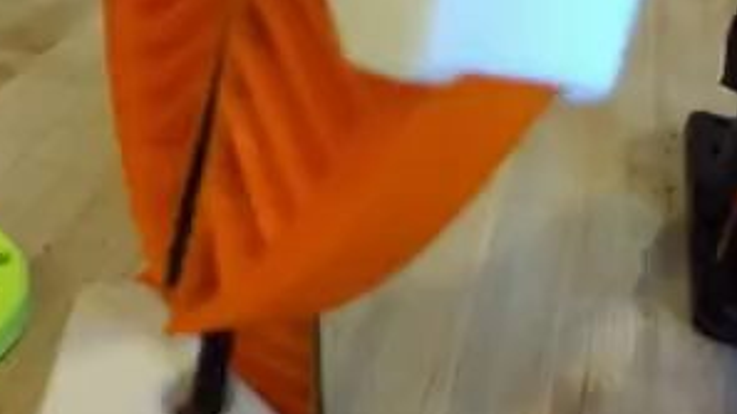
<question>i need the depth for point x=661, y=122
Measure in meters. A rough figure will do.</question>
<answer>The camera is 0.58 meters from point x=661, y=122.</answer>
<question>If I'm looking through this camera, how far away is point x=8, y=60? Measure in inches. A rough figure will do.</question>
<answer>20 inches or so.</answer>
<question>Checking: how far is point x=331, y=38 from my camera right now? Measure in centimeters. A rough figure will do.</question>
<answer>The camera is 12 centimeters from point x=331, y=38.</answer>
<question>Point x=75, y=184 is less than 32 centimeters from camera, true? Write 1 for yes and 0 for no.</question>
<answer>0</answer>
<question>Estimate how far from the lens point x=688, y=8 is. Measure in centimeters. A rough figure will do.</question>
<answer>Maybe 73 centimeters.</answer>
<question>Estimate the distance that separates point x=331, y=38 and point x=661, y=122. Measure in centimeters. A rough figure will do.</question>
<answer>My estimate is 50 centimeters.</answer>
